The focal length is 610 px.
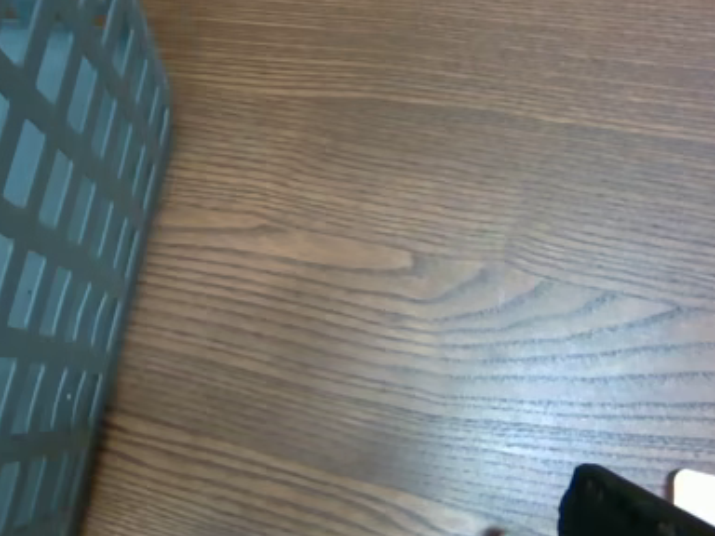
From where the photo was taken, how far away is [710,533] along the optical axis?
0.247ft

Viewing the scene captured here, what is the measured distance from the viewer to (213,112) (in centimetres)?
35.9

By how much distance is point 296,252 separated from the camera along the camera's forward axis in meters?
0.336

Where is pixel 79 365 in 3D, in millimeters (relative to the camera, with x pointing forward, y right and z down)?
(260, -127, 45)

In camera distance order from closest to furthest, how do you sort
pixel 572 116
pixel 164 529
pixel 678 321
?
1. pixel 164 529
2. pixel 678 321
3. pixel 572 116

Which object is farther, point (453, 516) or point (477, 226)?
point (477, 226)

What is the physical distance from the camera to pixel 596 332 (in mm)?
324

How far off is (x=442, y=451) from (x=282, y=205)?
0.157 metres

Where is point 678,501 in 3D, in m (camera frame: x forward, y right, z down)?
(0.299, 0.146, 0.108)

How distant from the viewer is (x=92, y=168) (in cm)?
24.3

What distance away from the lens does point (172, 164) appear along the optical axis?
35.2 centimetres

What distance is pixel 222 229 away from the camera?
340 mm

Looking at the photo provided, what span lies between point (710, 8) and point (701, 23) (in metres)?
0.010

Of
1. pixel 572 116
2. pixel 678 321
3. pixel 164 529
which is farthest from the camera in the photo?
pixel 572 116

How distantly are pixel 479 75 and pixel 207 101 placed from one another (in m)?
0.159

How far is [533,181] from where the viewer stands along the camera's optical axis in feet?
1.126

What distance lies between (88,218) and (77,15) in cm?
8.2

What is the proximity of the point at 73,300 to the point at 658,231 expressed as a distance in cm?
29.0

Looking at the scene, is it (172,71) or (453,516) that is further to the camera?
(172,71)

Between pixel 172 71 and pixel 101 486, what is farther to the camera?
pixel 172 71

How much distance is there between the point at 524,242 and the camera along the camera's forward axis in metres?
0.335

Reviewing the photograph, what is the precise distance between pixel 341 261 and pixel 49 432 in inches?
6.72

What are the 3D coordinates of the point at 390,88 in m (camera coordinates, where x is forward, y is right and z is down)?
(0.359, 0.018, -0.104)
